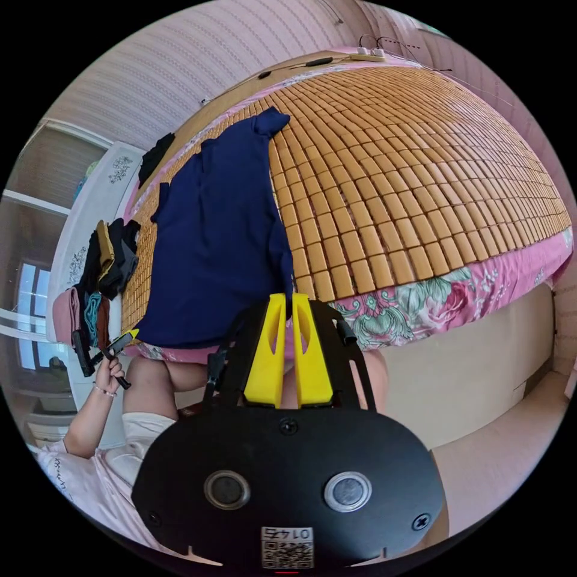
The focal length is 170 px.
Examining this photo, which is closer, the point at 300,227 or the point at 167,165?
the point at 300,227

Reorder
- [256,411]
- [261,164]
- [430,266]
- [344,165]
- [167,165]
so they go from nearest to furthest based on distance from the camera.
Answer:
[256,411]
[430,266]
[344,165]
[261,164]
[167,165]

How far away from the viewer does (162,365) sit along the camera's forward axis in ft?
1.76

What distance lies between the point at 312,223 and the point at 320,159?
143 millimetres

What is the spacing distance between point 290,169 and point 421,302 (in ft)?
1.02

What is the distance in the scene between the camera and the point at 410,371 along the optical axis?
22.54 inches

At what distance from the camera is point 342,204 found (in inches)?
8.74

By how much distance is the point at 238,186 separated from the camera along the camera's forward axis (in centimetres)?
29.9

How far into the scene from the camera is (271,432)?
1.66 inches

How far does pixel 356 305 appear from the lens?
20.5cm

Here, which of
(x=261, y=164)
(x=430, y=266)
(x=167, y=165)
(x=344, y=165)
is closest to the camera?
(x=430, y=266)

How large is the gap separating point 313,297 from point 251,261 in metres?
0.12

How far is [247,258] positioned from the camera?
0.889 ft

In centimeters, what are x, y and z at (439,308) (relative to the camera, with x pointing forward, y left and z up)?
(16.5, -19.0, -1.7)

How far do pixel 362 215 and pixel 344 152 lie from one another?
144 mm

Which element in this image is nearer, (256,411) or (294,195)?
(256,411)

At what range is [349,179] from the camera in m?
0.22

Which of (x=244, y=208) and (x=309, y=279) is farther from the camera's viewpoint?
(x=244, y=208)

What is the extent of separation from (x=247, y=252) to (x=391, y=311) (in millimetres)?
236

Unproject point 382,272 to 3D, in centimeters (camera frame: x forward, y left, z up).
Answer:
(19.1, -11.5, 2.7)

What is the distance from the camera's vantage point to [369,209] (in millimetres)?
207

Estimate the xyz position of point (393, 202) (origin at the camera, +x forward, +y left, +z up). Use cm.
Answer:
(19.1, -14.6, 13.0)

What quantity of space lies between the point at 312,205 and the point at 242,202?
0.14 meters
